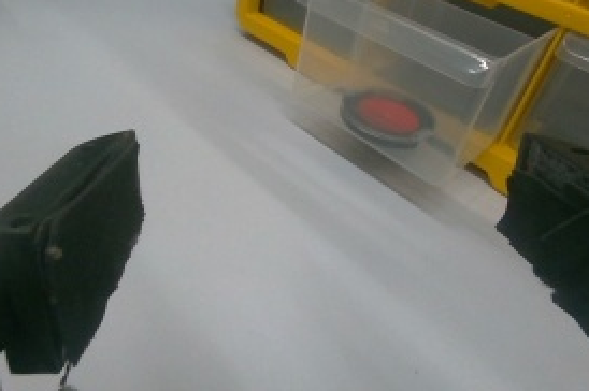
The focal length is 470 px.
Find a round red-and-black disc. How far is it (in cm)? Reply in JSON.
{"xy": [379, 114], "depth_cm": 26.6}
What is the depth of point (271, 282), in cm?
21.5
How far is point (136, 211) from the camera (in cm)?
9.1
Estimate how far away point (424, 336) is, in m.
0.204
